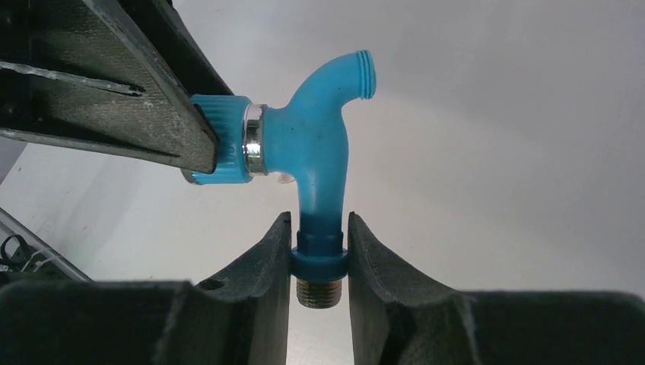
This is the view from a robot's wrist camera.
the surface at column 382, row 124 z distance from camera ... 0.394 meters
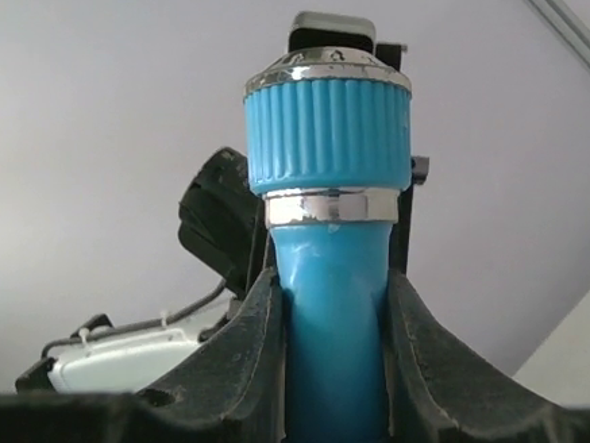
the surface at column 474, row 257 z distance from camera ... 0.863 meters
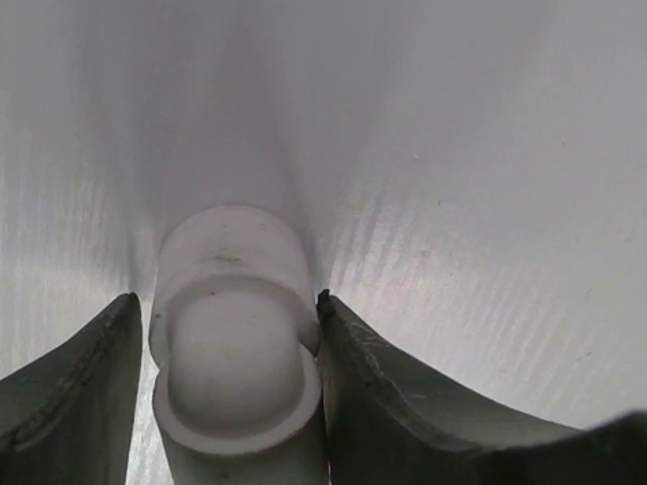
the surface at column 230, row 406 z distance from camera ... 0.104 meters
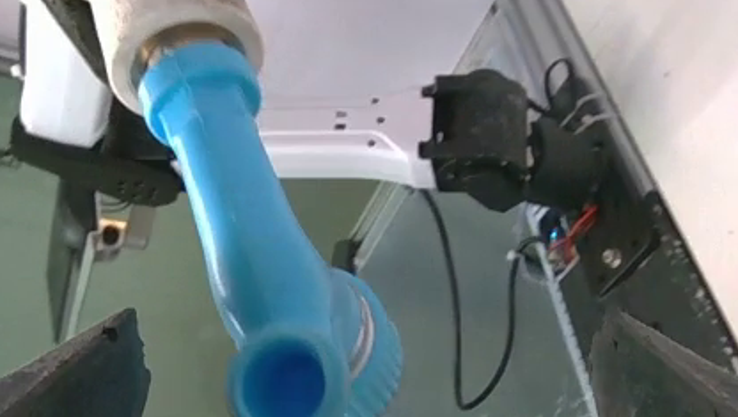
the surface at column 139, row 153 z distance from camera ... 0.574 meters
